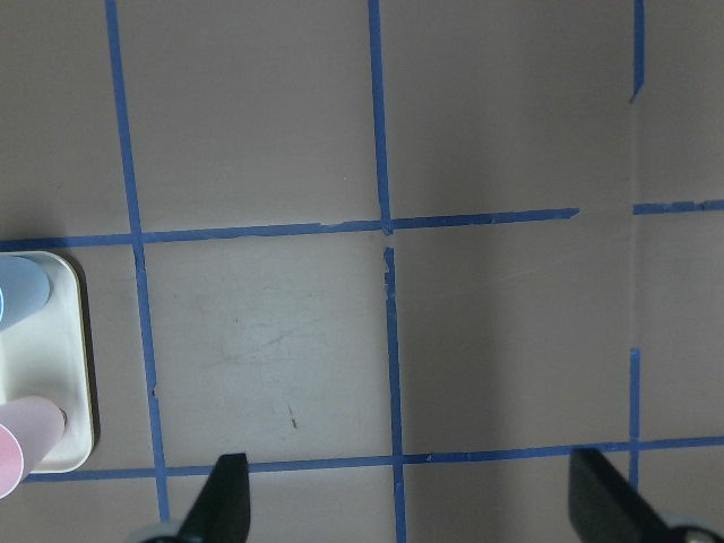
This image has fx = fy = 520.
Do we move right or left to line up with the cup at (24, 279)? Left.
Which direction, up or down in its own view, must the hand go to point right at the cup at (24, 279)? Up.
